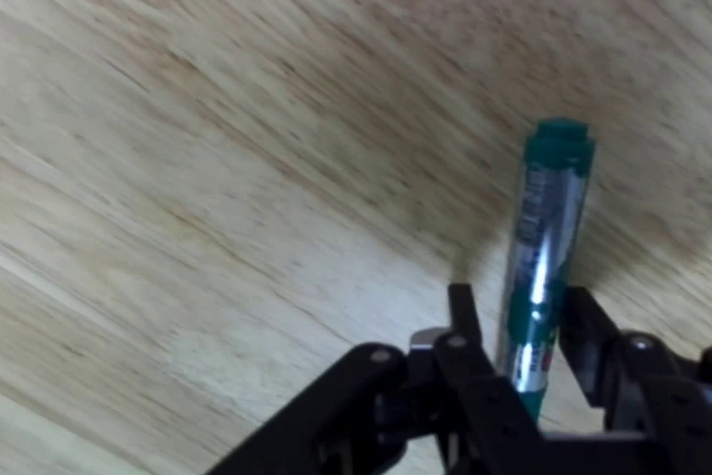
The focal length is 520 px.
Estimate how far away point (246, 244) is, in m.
0.176
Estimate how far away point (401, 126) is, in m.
0.158
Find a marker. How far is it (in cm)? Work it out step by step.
Pixel: (548, 228)
Endpoints: (507, 261), (567, 272)
Size in pixels = sqrt((567 - 507)^2 + (272 - 261)^2) = 61 px
Real size: about 1.8 cm
Depth = focal length * real size / size in pixels = 520 * 1.8 / 61 = 15.3 cm
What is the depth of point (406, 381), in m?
0.119
